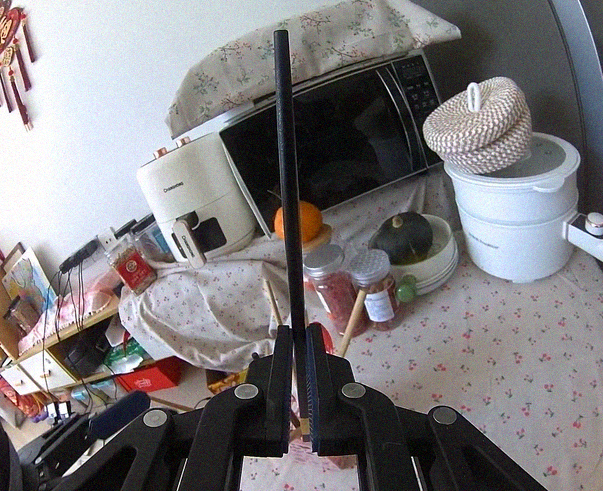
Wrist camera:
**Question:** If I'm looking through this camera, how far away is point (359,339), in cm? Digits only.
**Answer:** 44.4

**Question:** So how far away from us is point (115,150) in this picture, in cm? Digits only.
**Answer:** 80.7

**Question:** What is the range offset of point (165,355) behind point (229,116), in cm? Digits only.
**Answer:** 23.7

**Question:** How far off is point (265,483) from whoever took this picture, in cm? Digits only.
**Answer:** 28.0

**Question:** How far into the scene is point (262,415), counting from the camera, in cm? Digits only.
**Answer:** 7.3

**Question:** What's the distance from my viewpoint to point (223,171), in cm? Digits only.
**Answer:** 66.6

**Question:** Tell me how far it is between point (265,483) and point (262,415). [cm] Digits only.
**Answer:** 33.0

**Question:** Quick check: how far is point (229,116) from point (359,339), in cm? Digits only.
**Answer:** 46.4

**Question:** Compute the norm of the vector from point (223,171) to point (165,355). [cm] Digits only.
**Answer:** 54.5

